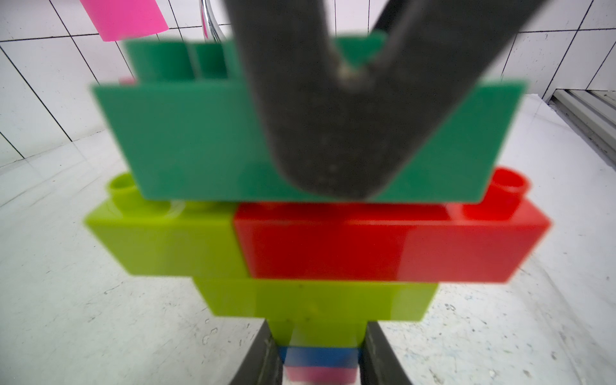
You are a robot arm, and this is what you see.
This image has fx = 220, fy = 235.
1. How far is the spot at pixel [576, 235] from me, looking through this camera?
Its depth is about 15.7 cm.
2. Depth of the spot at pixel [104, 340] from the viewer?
I'd estimate 11.5 cm.
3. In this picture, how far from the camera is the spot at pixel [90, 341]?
Estimated at 11.5 cm.
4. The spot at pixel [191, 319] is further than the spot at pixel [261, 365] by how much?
About 4.9 cm further away.
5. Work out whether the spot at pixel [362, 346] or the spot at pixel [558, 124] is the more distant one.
The spot at pixel [558, 124] sits farther back.
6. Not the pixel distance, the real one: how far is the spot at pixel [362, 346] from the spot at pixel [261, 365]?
approx 3.8 cm
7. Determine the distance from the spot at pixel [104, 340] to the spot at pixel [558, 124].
I get 50.2 cm.
